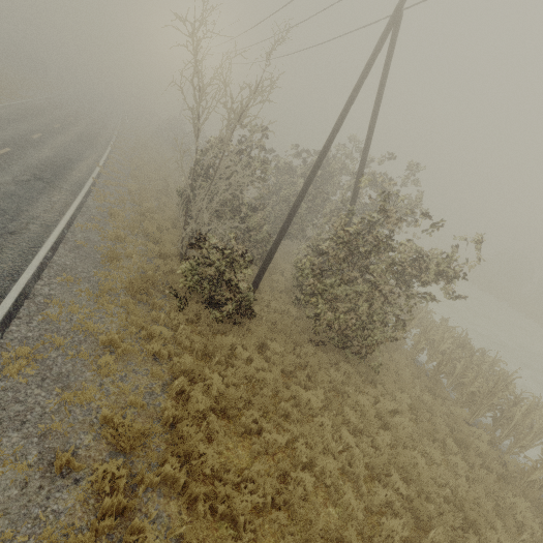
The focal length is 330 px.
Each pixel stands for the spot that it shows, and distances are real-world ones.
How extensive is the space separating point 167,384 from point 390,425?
6.23 m

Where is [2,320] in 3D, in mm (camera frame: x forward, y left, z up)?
(7225, 5663, -1026)

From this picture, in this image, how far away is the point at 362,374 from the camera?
438 inches

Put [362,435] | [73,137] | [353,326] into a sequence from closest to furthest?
[362,435] < [353,326] < [73,137]

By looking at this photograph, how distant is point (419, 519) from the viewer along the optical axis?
272 inches

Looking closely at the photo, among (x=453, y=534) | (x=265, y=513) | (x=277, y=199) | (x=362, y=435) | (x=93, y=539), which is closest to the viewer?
(x=93, y=539)

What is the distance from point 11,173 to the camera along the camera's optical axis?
46.3ft

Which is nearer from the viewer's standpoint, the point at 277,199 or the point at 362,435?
the point at 362,435

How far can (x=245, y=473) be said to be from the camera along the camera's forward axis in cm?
623

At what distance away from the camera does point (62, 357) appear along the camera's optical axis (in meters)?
7.12

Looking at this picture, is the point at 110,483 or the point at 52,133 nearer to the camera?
the point at 110,483

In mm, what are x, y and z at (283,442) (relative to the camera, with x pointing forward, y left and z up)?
(6901, -272, -3568)

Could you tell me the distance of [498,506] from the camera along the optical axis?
829 centimetres

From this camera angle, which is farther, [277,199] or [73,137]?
[73,137]

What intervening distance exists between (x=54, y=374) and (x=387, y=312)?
29.2 feet

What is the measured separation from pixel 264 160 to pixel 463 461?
41.3 ft

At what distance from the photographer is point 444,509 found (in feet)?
24.0

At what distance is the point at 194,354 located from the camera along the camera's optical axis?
8656 millimetres

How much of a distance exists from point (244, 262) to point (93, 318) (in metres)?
4.28

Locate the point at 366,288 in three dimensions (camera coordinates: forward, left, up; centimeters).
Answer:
(987, -289, -50)

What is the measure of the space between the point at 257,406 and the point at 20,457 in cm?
423

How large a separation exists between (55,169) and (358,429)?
17.9 meters
